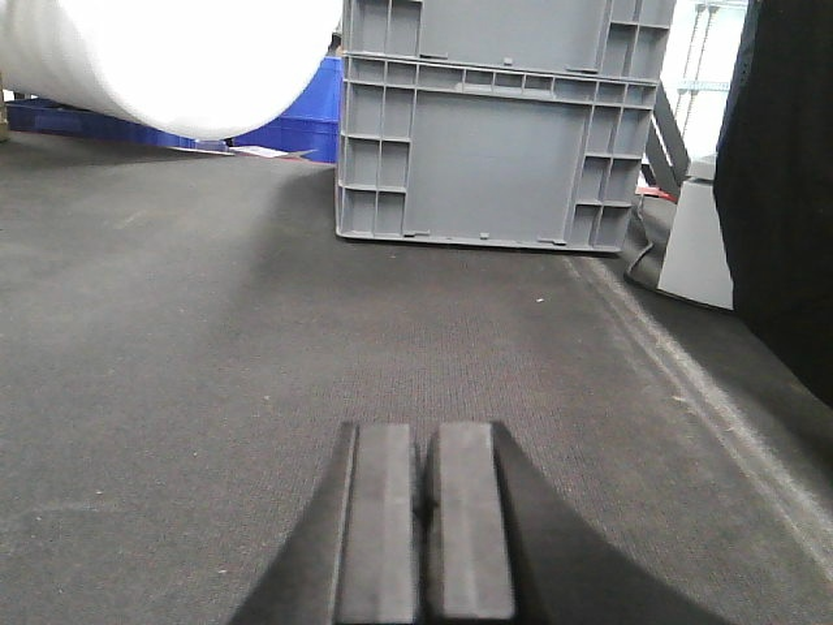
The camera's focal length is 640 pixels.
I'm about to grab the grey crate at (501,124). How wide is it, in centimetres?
22.3
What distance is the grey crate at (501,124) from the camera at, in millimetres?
826
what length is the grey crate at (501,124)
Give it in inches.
15.4
